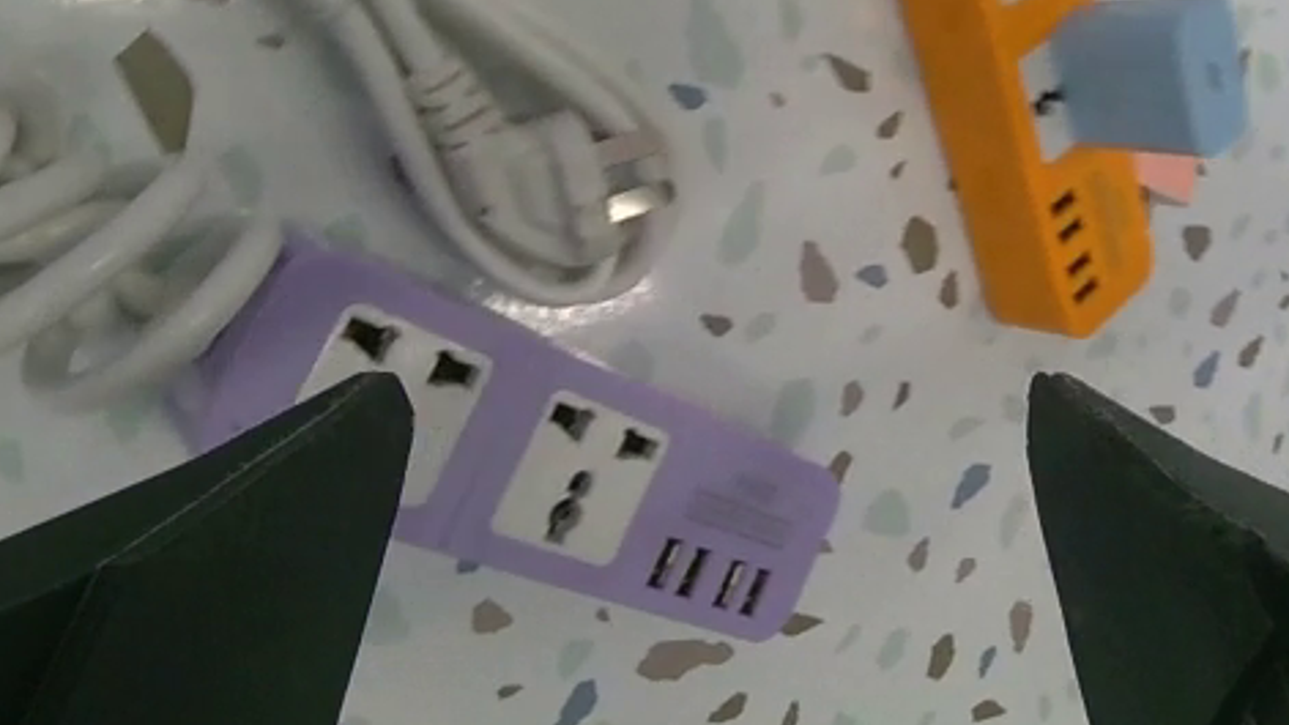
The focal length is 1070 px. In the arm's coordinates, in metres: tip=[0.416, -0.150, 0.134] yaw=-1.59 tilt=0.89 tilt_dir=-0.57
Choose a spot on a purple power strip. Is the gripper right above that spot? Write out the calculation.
Purple power strip: pixel (540, 469)
Going straight down, the gripper lands at: (450, 272)
Offset right in the image: about 0.010 m
Offset up in the image: about -0.040 m
Image right, in the arm's axes = (cos(yaw), sin(yaw)) = (cos(-1.59), sin(-1.59)) = (-0.019, -1.000)
Image up, in the arm's axes = (-sin(yaw), cos(yaw)) = (1.000, -0.019)
Move = offset right * image right + offset up * image up = 0.010 * (-0.019, -1.000) + (-0.040) * (1.000, -0.019) = (-0.040, -0.009) m
Goal = tip + move = (0.416, -0.150) + (-0.040, -0.009) = (0.376, -0.159) m
Length of the move = sqrt((-0.040)^2 + (-0.009)^2) = 0.041 m
Lined up (within 0.02 m)? 0.041 >= 0.02, so no
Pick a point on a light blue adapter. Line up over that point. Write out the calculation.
Light blue adapter: pixel (1153, 75)
Going straight down, the gripper lands at: (450, 272)
Offset right in the image: about 0.172 m
Offset up in the image: about 0.047 m
Image right, in the arm's axes = (cos(yaw), sin(yaw)) = (cos(-1.59), sin(-1.59)) = (-0.019, -1.000)
Image up, in the arm's axes = (-sin(yaw), cos(yaw)) = (1.000, -0.019)
Move = offset right * image right + offset up * image up = 0.172 * (-0.019, -1.000) + 0.047 * (1.000, -0.019) = (0.044, -0.173) m
Goal = tip + move = (0.416, -0.150) + (0.044, -0.173) = (0.460, -0.323) m
Length of the move = sqrt(0.044^2 + (-0.173)^2) = 0.179 m
Lined up already (within 0.02 m)? 0.179 >= 0.02, so no
